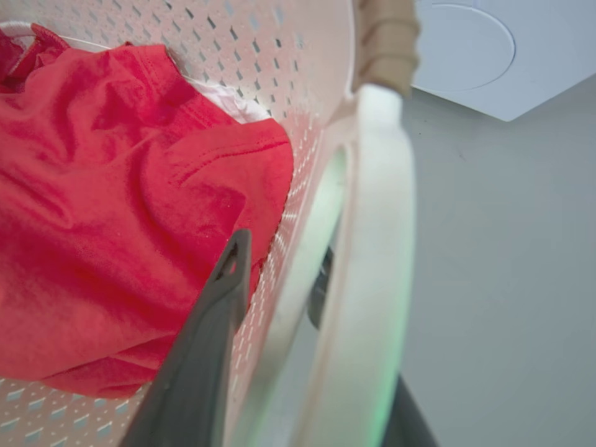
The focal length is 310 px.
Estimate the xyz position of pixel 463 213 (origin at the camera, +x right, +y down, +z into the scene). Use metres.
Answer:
(0.193, -0.012, 0.377)

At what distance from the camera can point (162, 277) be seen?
0.188 m

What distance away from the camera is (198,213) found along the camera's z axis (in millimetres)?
199

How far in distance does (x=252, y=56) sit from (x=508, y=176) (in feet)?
1.130

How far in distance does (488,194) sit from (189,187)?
351 millimetres

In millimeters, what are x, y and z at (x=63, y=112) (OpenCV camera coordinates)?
(-172, -81, 208)

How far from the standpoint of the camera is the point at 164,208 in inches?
7.68

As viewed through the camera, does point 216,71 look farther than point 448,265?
No

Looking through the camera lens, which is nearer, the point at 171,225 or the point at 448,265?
the point at 171,225

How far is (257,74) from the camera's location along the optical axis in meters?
0.210

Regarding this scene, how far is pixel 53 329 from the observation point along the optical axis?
0.568 ft

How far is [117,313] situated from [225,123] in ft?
0.499

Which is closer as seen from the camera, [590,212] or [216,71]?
[216,71]

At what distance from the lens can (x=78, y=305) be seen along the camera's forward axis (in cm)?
17.7

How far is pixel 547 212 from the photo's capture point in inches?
15.14

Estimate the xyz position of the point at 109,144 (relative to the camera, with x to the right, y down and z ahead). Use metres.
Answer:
(-0.134, -0.056, 0.206)

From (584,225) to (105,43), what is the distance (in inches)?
21.56

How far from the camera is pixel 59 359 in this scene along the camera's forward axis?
17.4cm

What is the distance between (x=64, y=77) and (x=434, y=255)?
39.3 centimetres

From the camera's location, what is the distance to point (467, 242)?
0.371 metres

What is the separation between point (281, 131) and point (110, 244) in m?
0.139
